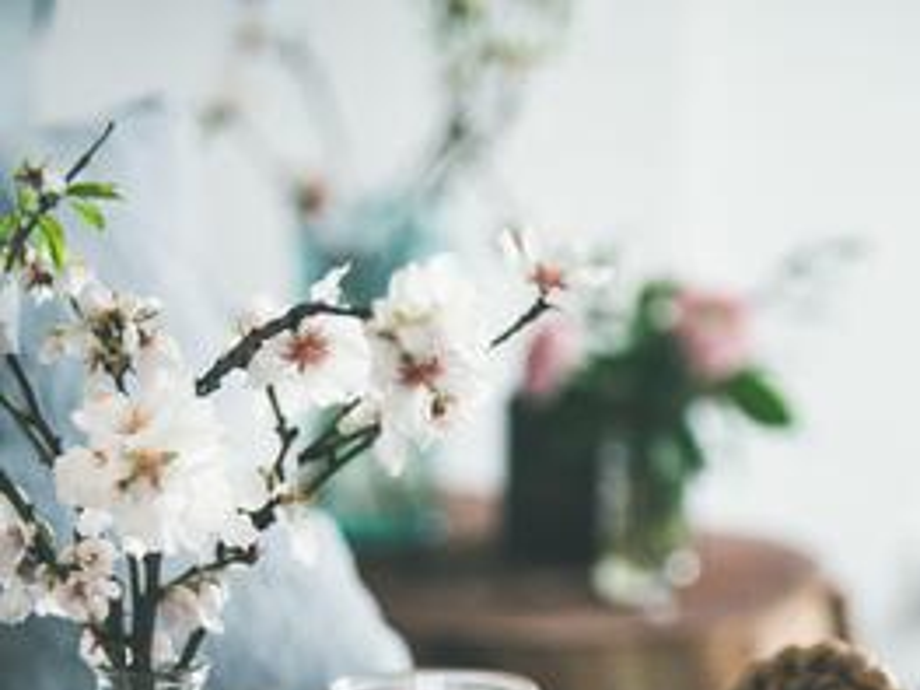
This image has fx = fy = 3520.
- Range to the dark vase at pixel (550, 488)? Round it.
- 2.3 m
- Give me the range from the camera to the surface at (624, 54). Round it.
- 3.1 m
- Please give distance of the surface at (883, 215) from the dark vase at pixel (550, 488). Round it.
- 1.0 m
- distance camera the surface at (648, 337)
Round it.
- 2.3 m
